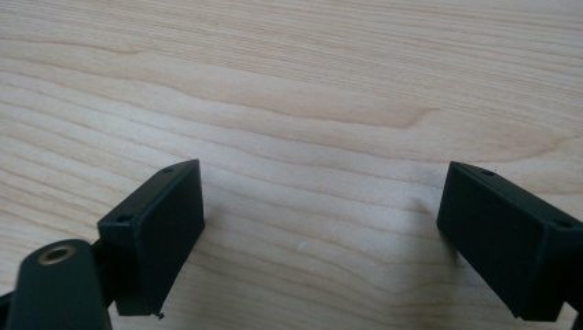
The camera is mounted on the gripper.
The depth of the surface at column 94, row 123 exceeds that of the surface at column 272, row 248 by 2.3 cm.
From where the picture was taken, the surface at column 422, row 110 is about 12.4 cm away.
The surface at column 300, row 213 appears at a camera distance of 10.4 cm.
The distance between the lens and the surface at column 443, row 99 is 12.7 cm.
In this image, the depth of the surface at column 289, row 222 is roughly 10.3 cm.
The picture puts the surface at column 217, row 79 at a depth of 13.2 cm.
